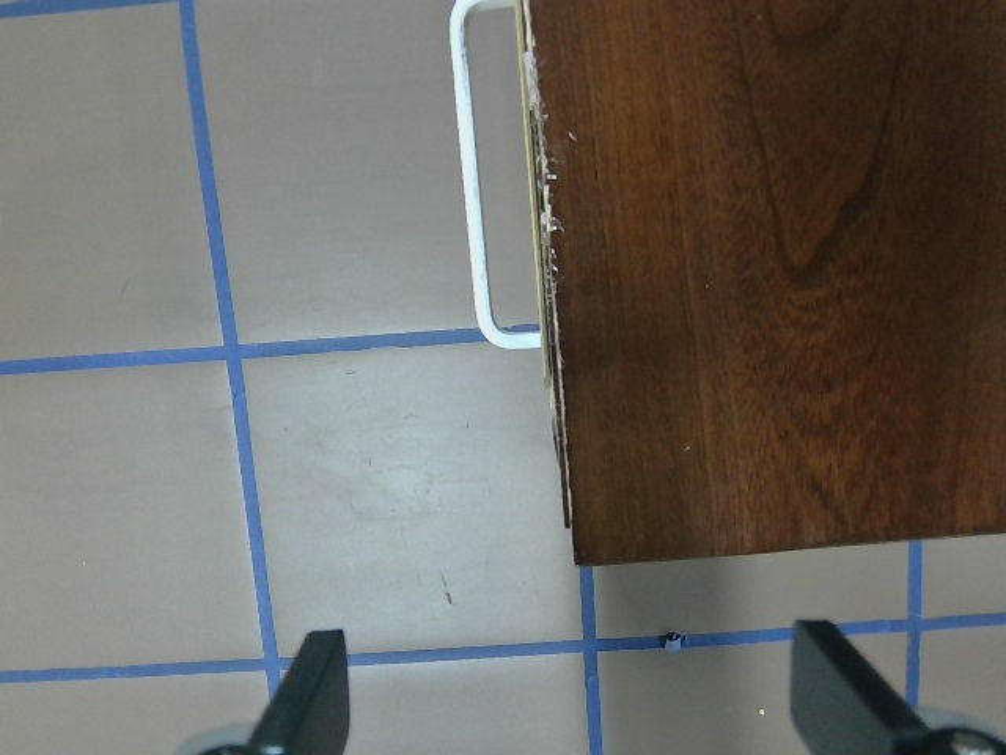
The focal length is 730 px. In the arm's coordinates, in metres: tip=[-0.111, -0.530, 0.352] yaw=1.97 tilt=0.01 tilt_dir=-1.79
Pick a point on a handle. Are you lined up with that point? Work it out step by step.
Handle: pixel (497, 337)
Going straight down, the gripper lands at: (534, 407)
Offset right in the image ≈ -0.019 m
Offset up in the image ≈ 0.058 m
Image right, in the arm's axes = (cos(yaw), sin(yaw)) = (cos(1.97), sin(1.97)) = (-0.389, 0.921)
Image up, in the arm's axes = (-sin(yaw), cos(yaw)) = (-0.921, -0.389)
Move = offset right · image right + offset up · image up = -0.019 · (-0.389, 0.921) + 0.058 · (-0.921, -0.389) = (-0.046, -0.040) m
Goal = tip + move = (-0.111, -0.530) + (-0.046, -0.040) = (-0.157, -0.570) m
Length of the move = √((-0.046)² + (-0.040)²) = 0.061 m
Lined up (within 0.02 m)? 0.061 ≥ 0.02, so no
